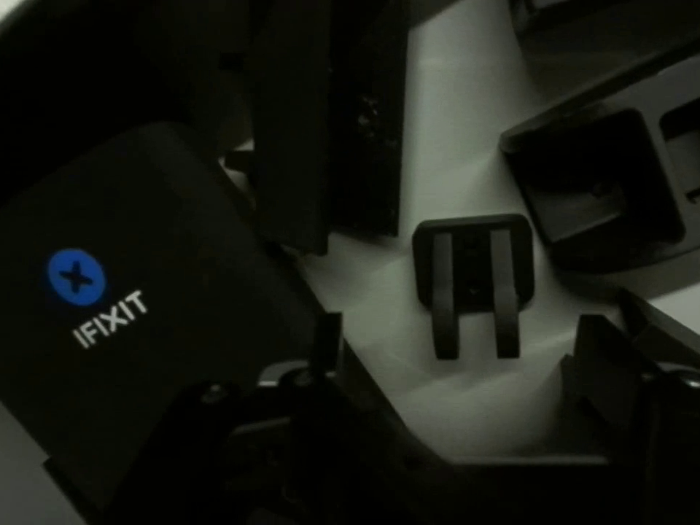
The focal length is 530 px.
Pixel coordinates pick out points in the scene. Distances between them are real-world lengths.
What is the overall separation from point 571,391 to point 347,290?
8.9 centimetres

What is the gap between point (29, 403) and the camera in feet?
0.706

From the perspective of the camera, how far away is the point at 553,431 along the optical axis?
0.202 metres

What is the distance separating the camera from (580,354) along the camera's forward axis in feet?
0.542

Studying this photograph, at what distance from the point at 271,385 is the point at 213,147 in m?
0.112

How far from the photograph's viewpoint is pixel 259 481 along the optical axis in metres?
0.116

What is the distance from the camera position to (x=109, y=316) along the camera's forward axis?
0.196 metres

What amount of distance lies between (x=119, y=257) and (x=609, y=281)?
0.555 feet

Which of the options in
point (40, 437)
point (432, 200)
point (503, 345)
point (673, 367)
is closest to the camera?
point (673, 367)

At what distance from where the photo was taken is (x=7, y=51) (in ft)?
0.457

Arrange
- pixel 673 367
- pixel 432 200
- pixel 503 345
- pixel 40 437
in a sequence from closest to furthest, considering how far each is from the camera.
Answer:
pixel 673 367
pixel 503 345
pixel 432 200
pixel 40 437

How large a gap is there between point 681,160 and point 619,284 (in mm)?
57

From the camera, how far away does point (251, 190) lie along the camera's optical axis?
0.201m

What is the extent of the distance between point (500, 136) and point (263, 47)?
0.266 ft

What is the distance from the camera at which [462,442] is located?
0.213 meters

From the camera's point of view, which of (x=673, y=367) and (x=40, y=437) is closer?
(x=673, y=367)

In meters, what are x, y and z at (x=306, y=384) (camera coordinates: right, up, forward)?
(-0.010, -0.027, 0.118)

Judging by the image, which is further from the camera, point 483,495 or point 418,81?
point 418,81

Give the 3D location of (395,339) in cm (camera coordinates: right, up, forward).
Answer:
(1.8, -3.0, 20.6)

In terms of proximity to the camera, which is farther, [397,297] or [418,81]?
[397,297]

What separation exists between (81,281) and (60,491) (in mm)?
108

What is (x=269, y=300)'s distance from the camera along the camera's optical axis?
19.0 cm

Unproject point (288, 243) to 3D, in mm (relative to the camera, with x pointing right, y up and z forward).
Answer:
(-18, 6, 161)
